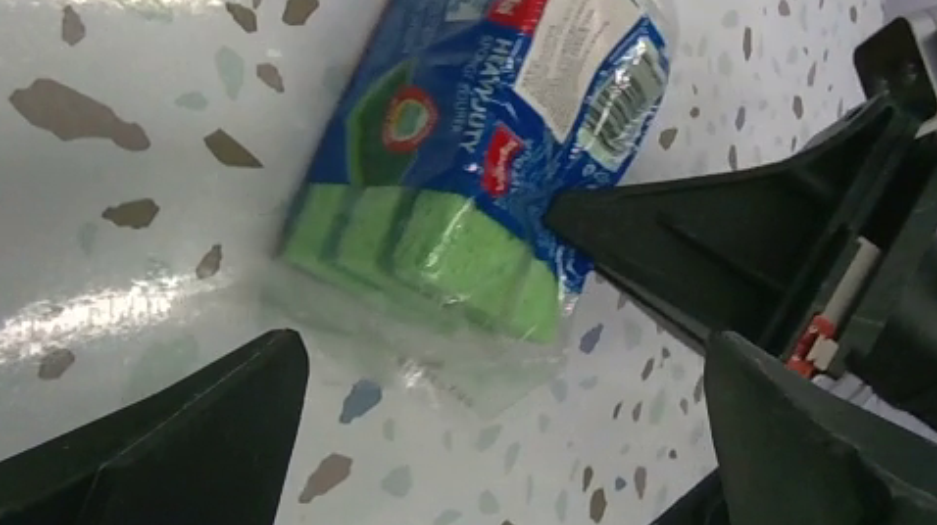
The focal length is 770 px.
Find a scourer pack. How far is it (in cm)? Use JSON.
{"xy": [506, 87], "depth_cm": 20.5}
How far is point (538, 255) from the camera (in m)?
0.229
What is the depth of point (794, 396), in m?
0.106
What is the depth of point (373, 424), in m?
0.261
